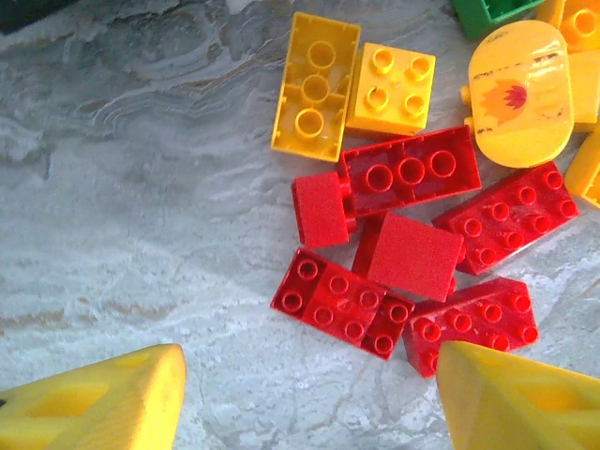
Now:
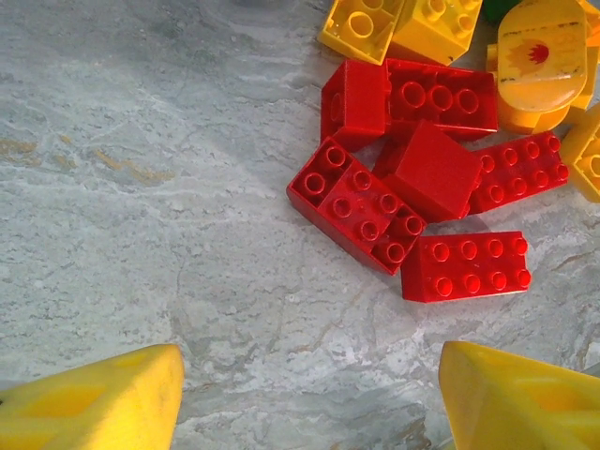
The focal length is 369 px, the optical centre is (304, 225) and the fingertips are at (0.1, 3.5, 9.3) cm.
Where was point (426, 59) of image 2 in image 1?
[386, 135]
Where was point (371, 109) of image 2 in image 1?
[330, 218]
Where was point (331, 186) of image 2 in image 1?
[309, 297]
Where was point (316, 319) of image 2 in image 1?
[327, 398]
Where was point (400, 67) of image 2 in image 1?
[359, 155]
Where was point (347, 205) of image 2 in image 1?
[327, 312]
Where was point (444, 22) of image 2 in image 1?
[393, 108]
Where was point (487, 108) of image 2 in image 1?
[466, 164]
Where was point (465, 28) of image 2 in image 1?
[416, 109]
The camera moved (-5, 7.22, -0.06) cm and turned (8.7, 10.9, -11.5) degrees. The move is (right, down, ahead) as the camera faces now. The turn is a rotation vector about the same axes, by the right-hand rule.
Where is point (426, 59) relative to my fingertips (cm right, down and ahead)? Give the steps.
In image 1: (386, 135)
Lens distortion: small
Corrected for the turn = (386, 135) rotated by (-8.7, -10.9, 11.5) degrees = (324, 204)
Disparity in y = 204 − 59 = 145 px
Pixels from centre = 204 − 225 = -21 px
Depth = (focal length × move down − pixels from centre × move ahead) / disparity = (369 × 7.22 − (-21) × (-0.06)) / 145 = (2664.18 − 1.26) / 145 = 2662.92 / 145 = 18.4 cm
Right of the camera = (x − centre x) × depth / focal length = (426 − 304) × 18.4 / 369 = 6.1 cm
Down from the camera = (y − centre y) × depth / focal length = (59 − 225) × 18.4 / 369 = -8.3 cm
Offset = (right, down, depth) − fingertips = (6.1, -8.3, 18.4) − (0.1, 3.5, 9.3) = (6.0, -11.8, 9.1) cm
Between the fingers? no
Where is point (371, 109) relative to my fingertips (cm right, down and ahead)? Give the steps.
In image 1: (330, 218)
Lens distortion: small
Corrected for the turn = (330, 218) rotated by (-8.7, -10.9, 11.5) degrees = (255, 273)
Disparity in y = 273 − 109 = 164 px
Pixels from centre = 273 − 225 = 48 px
Depth = (focal length × move down − pixels from centre × move ahead) / disparity = (369 × 7.22 − 48 × (-0.06)) / 164 = (2664.18 − (-2.88)) / 164 = 2667.06 / 164 = 16.3 cm
Right of the camera = (x − centre x) × depth / focal length = (371 − 304) × 16.3 / 369 = 3.0 cm
Down from the camera = (y − centre y) × depth / focal length = (109 − 225) × 16.3 / 369 = -5.1 cm
Offset = (right, down, depth) − fingertips = (3.0, -5.1, 16.3) − (0.1, 3.5, 9.3) = (2.9, -8.6, 7.0) cm
Between the fingers? no
